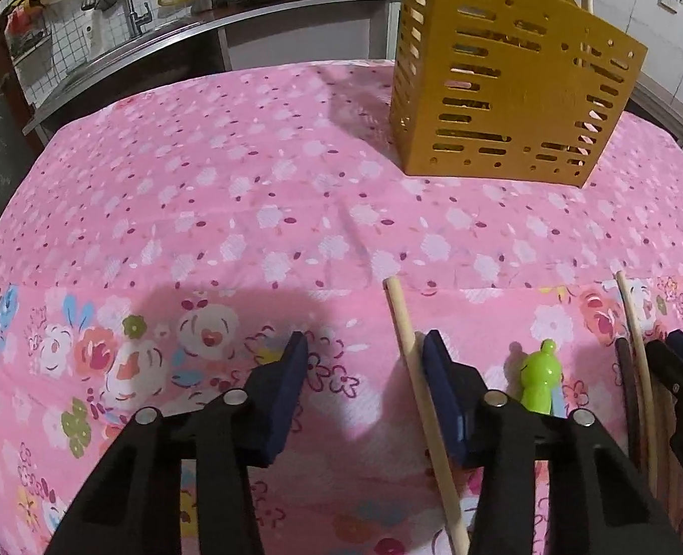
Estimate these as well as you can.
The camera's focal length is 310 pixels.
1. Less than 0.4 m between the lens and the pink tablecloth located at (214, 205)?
Yes.
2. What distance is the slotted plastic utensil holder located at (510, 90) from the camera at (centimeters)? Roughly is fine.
The slotted plastic utensil holder located at (510, 90) lies at roughly 13 cm from the camera.
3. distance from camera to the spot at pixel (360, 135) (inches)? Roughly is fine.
Measured from the camera, the spot at pixel (360, 135) is 8 in away.
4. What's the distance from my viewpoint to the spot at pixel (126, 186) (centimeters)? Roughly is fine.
From the lens, the spot at pixel (126, 186) is about 19 cm away.
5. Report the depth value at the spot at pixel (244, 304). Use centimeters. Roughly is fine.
Measured from the camera, the spot at pixel (244, 304) is 14 cm away.
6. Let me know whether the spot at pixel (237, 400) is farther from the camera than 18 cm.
No.
